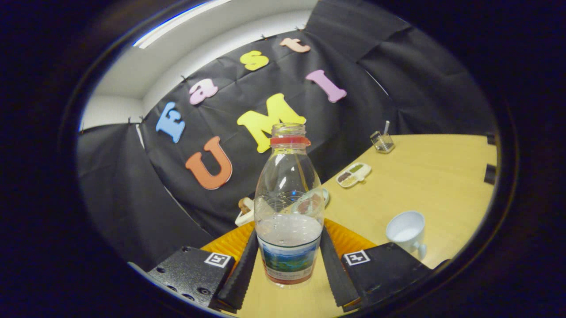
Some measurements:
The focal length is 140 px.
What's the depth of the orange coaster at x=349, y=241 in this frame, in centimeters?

About 8.6 centimeters.

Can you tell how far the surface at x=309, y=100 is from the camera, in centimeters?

About 82.1 centimeters.

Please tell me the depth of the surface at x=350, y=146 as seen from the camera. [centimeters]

About 84.5 centimeters.

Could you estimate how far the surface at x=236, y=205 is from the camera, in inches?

About 33.3 inches.

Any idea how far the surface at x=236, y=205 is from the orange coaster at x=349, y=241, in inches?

About 34.4 inches.

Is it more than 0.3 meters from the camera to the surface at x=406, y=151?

Yes.

